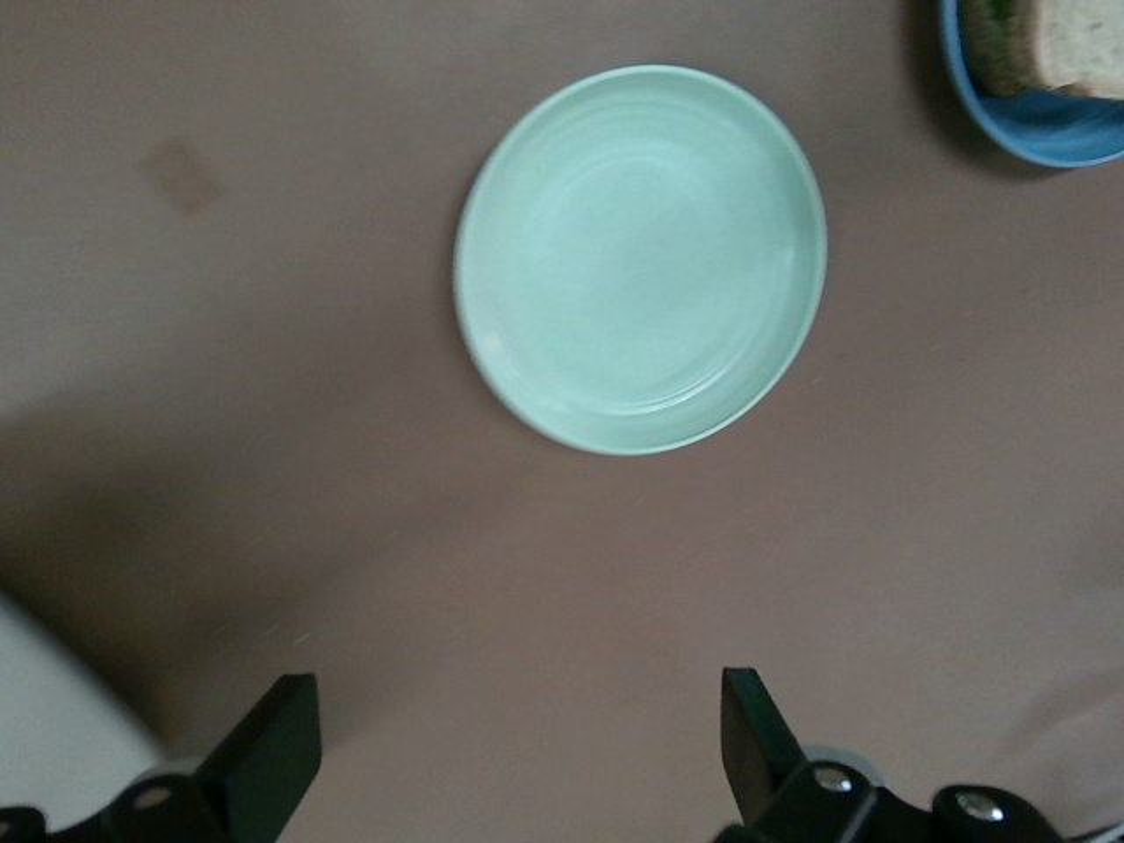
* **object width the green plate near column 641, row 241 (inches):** 8.1
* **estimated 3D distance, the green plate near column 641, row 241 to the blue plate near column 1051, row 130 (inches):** 9.8
